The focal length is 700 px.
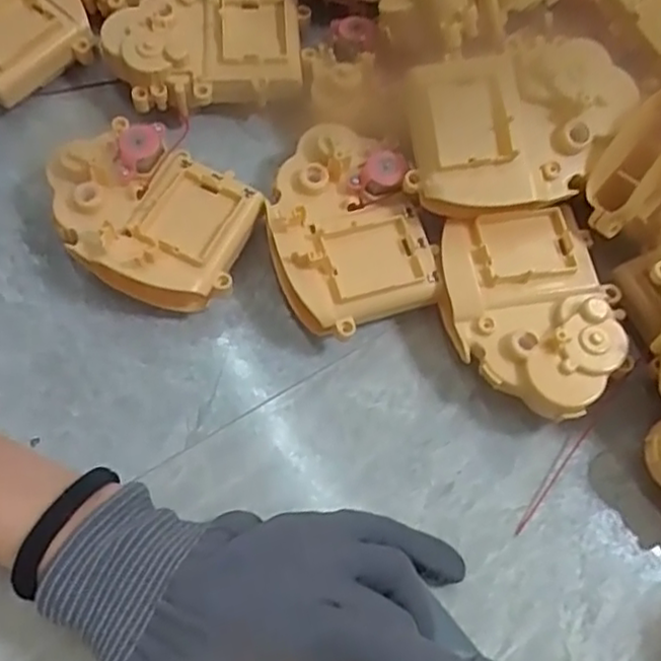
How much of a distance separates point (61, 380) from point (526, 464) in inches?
8.34

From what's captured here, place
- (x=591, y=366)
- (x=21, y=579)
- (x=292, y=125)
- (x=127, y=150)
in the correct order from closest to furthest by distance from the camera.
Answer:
1. (x=21, y=579)
2. (x=591, y=366)
3. (x=127, y=150)
4. (x=292, y=125)

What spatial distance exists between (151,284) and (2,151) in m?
0.136

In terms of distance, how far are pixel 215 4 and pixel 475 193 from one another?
179 mm

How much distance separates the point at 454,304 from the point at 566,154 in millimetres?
85

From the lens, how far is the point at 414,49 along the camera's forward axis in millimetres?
335

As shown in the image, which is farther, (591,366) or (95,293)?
(95,293)

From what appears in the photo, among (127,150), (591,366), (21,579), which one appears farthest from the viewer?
(127,150)

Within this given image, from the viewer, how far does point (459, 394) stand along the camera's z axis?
322 mm

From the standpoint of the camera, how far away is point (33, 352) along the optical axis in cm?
31.9

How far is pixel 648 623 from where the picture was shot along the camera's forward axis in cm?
28.5

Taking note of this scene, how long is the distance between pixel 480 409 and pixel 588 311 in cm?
6.5

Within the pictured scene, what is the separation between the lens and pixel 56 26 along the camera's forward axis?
0.365m

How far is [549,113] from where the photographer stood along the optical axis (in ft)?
1.019

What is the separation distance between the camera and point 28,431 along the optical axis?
0.304 meters

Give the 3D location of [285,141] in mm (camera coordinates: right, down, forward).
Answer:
(-24, -99, 364)

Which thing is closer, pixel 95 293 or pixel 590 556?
pixel 590 556

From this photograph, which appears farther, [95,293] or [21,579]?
[95,293]

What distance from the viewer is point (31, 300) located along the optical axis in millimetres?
330

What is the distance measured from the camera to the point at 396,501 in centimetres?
30.2

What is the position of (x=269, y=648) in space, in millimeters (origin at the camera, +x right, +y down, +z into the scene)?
(-19, 100, 219)

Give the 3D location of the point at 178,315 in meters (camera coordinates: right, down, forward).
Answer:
(-0.071, -0.007, 0.327)

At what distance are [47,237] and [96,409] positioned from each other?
9.0cm
